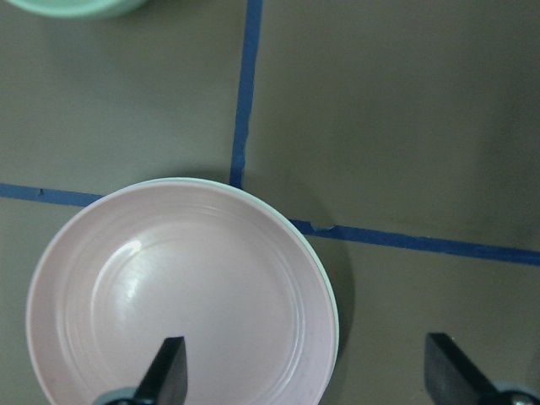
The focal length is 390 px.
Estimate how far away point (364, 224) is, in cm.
28.7
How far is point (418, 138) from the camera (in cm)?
27.9
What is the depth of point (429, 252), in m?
0.28
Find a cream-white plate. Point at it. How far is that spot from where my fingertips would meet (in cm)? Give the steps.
Where the fingertips would meet: at (302, 344), depth ≈ 16.0 cm
Cream-white plate: at (190, 257), depth ≈ 29.3 cm
Forward = object depth − fingertip depth = 29.3 − 16.0 = 13.3 cm
Right of the fingertips ≈ -7.4 cm
Down from the fingertips ≈ -1.7 cm
Straight-line distance = √(forward² + right² + down²) = √(13.3² + (-7.4)² + (-1.7)²) = 15.3 cm
